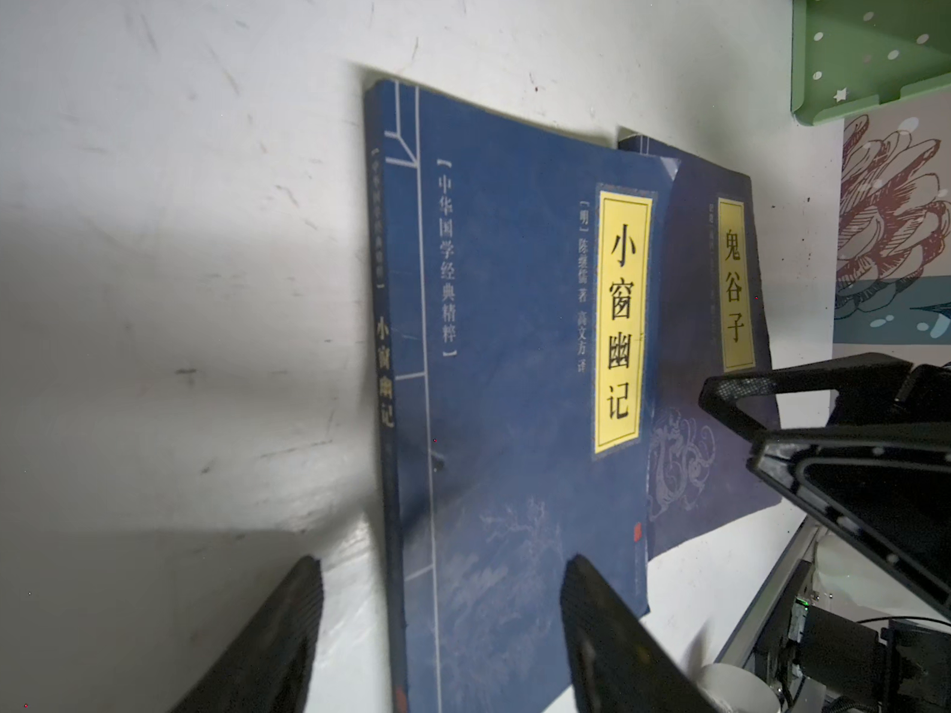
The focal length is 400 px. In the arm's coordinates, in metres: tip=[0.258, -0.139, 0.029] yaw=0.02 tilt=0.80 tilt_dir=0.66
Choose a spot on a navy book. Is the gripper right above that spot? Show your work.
Navy book: pixel (714, 332)
Spot straight below the gripper: (406, 556)
Error right in the image: about 0.198 m
Error up in the image: about 0.055 m
Image right, in the arm's axes = (cos(yaw), sin(yaw)) = (cos(0.02), sin(0.02)) = (1.000, 0.020)
Image up, in the arm's axes = (-sin(yaw), cos(yaw)) = (-0.020, 1.000)
Move = error right * image right + error up * image up = 0.198 * (1.000, 0.020) + 0.055 * (-0.020, 1.000) = (0.197, 0.059) m
New position = tip + move = (0.258, -0.139) + (0.197, 0.059) = (0.455, -0.080) m
Length of the move = sqrt(0.197^2 + 0.059^2) = 0.206 m
Lined up (within 0.02 m)? 0.206 >= 0.02, so no
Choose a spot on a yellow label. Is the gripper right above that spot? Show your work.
Yellow label: pixel (623, 213)
Spot straight below the gripper: (406, 556)
Error right in the image: about 0.091 m
Error up in the image: about 0.096 m
Image right, in the arm's axes = (cos(yaw), sin(yaw)) = (cos(0.02), sin(0.02)) = (1.000, 0.020)
Image up, in the arm's axes = (-sin(yaw), cos(yaw)) = (-0.020, 1.000)
Move = error right * image right + error up * image up = 0.091 * (1.000, 0.020) + 0.096 * (-0.020, 1.000) = (0.089, 0.098) m
New position = tip + move = (0.258, -0.139) + (0.089, 0.098) = (0.347, -0.041) m
Length of the move = sqrt(0.089^2 + 0.098^2) = 0.132 m
Lined up (within 0.02 m)? 0.132 >= 0.02, so no
